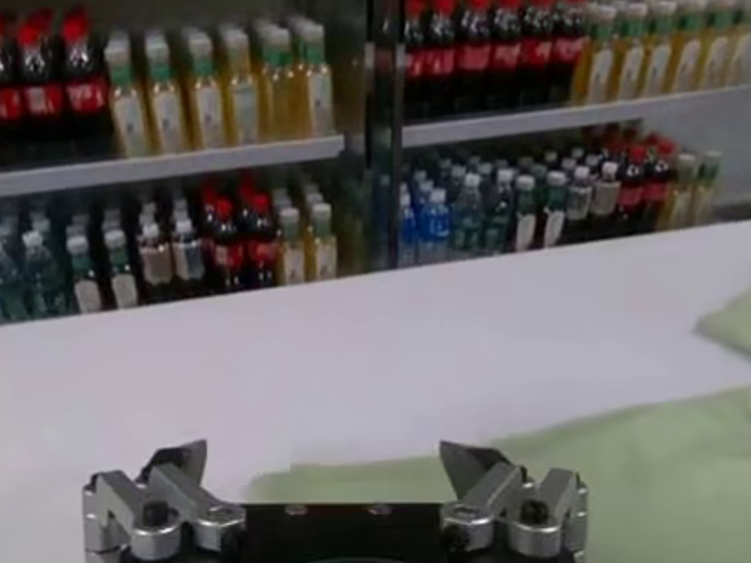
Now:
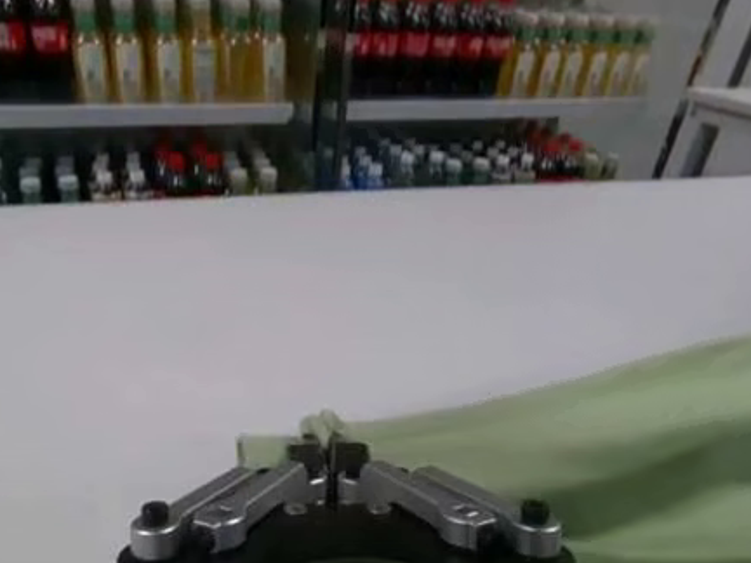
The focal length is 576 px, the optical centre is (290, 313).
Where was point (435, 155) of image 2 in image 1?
[503, 173]
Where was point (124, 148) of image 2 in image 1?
[171, 195]
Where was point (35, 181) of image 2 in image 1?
[82, 240]
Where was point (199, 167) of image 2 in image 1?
[247, 211]
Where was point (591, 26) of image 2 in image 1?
[680, 12]
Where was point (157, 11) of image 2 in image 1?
[193, 55]
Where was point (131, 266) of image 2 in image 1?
[144, 405]
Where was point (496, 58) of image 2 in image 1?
[567, 62]
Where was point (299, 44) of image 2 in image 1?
[347, 70]
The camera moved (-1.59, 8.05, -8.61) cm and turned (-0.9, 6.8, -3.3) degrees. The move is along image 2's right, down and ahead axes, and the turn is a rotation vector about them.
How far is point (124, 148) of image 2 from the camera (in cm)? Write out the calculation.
Same point in image 1: (171, 195)
Lens distortion: small
Without the rotation = (171, 195) rotated by (0.9, -6.8, 3.3) degrees = (105, 173)
Disparity in y = 173 - 148 = 25 px
Pixels from centre = 173 - 313 = -140 px
Depth = (focal length · move down - pixels from centre · move ahead) / disparity = (576 · 8.05 - (-140) · (-8.61)) / 25 = (4636.8 - 1205.4) / 25 = 3431.4 / 25 = 137.3 cm
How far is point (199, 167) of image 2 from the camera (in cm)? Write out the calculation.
Same point in image 1: (247, 211)
Lens distortion: small
Without the rotation = (247, 211) rotated by (0.9, -6.8, 3.3) degrees = (183, 196)
Disparity in y = 196 - 167 = 29 px
Pixels from centre = 196 - 313 = -117 px
Depth = (focal length · move down - pixels from centre · move ahead) / disparity = (576 · 8.05 - (-117) · (-8.61)) / 29 = (4636.8 - 1007.37) / 29 = 3629.43 / 29 = 125.2 cm
